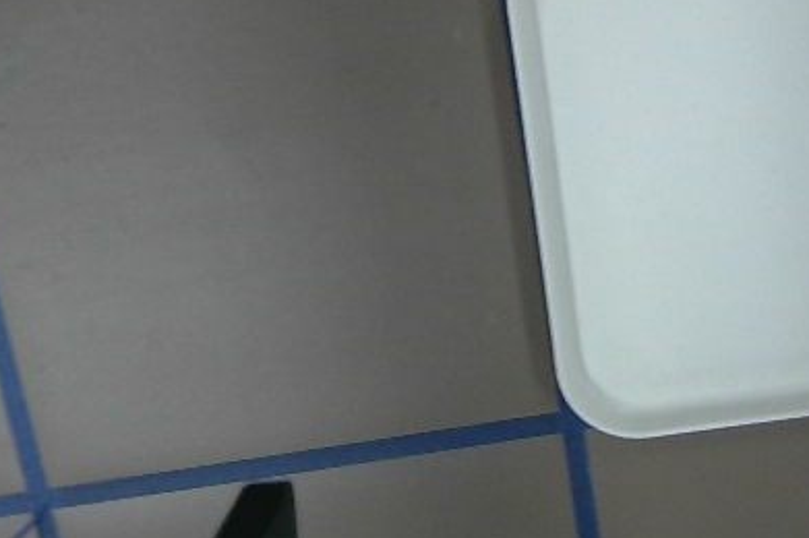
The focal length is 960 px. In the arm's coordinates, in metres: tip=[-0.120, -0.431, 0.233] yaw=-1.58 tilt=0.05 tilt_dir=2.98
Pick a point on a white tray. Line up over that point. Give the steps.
White tray: pixel (789, 79)
Spot straight below the gripper: (546, 210)
Gap right in the image ~ 0.099 m
Gap up in the image ~ 0.053 m
Image right, in the arm's axes = (cos(yaw), sin(yaw)) = (cos(-1.58), sin(-1.58)) = (-0.009, -1.000)
Image up, in the arm's axes = (-sin(yaw), cos(yaw)) = (1.000, -0.009)
Move = gap right * image right + gap up * image up = 0.099 * (-0.009, -1.000) + 0.053 * (1.000, -0.009) = (0.052, -0.099) m
Goal = tip + move = (-0.120, -0.431) + (0.052, -0.099) = (-0.068, -0.530) m
Distance to move = sqrt(0.052**2 + (-0.099)**2) = 0.112 m
Already lined up (within 0.02 m)? 0.112 >= 0.02, so no
